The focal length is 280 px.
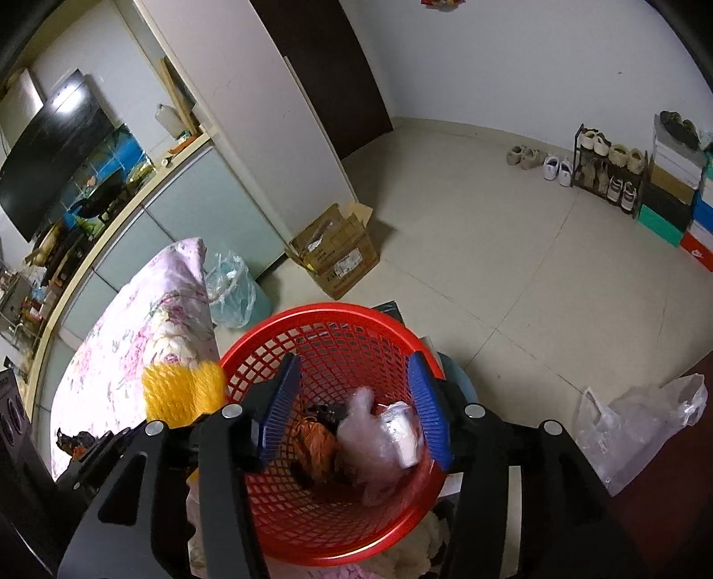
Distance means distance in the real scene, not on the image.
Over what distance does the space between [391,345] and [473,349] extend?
0.706m

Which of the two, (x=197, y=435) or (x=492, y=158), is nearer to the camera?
(x=197, y=435)

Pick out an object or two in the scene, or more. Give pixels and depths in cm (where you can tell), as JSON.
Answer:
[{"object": "shoe rack", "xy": [610, 169]}, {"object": "cardboard box", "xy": [338, 258], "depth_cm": 101.7}, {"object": "white plastic wrapper", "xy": [392, 437]}, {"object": "orange-brown scrap", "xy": [311, 445], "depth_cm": 25.7}, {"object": "clear bag", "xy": [637, 427]}, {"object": "red mesh basket", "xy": [321, 320]}]

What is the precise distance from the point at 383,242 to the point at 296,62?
4.581 feet

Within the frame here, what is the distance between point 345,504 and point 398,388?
0.482 ft

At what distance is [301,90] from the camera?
74.2 cm

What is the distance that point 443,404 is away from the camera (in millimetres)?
82

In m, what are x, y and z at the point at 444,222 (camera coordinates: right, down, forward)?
(0.407, -0.317, 1.160)

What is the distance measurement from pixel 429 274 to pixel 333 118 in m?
1.442

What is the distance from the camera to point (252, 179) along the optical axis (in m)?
0.847

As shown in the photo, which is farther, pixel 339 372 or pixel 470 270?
pixel 470 270

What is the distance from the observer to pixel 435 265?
1045 mm

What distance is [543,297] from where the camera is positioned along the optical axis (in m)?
0.791

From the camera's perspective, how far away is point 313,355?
0.851ft

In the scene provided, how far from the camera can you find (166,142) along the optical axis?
3.584ft

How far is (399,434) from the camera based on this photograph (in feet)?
0.695

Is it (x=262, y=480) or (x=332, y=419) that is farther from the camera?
(x=332, y=419)

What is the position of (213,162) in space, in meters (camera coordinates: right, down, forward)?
(-0.570, -0.529, 0.915)
